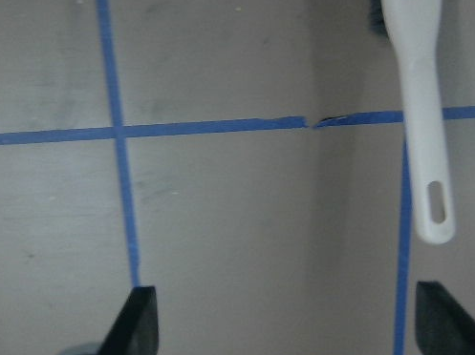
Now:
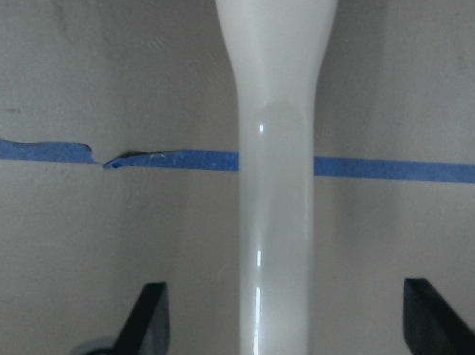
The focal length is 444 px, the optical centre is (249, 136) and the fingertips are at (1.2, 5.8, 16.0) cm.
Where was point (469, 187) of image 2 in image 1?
out of view
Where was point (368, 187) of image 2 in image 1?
[465, 124]
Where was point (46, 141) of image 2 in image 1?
[282, 117]
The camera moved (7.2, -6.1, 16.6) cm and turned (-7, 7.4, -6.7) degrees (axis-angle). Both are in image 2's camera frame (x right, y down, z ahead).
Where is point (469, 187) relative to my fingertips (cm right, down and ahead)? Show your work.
In image 1: out of view, so can't triangulate
Depth ≈ 21.4 cm
Right of the camera = (x - centre x) · depth / focal length = (469 - 249) · 21.4 / 444 = 10.6 cm
Down from the camera = (y - centre y) · depth / focal length = (187 - 136) · 21.4 / 444 = 2.5 cm
Offset = (right, down, depth) - fingertips = (10.6, 2.5, 21.4) - (1.2, 5.8, 16.0) = (9.4, -3.3, 5.4) cm
Would the fingertips close on that exact spot? no
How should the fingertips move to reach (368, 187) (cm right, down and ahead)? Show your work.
In image 1: (465, 124)
Lens distortion: small
With the camera's turn undone = (465, 124) rotated by (7, -7.4, 6.7) degrees = (402, 92)
Disparity in y = 92 - 187 = -95 px
Pixels from centre = 92 - 136 = -44 px
Depth = (focal length · move down - pixels from centre · move ahead) / disparity = (444 · (-6.1) - (-44) · 16.6) / (-95) = (-2708.4 - (-730.4)) / (-95) = -1978 / (-95) = 20.8 cm
Right of the camera = (x - centre x) · depth / focal length = (368 - 249) · 20.8 / 444 = 5.6 cm
Down from the camera = (y - centre y) · depth / focal length = (187 - 136) · 20.8 / 444 = 2.4 cm
Offset = (right, down, depth) - fingertips = (5.6, 2.4, 20.8) - (1.2, 5.8, 16.0) = (4.4, -3.4, 4.8) cm
Would the fingertips close on that exact spot? no
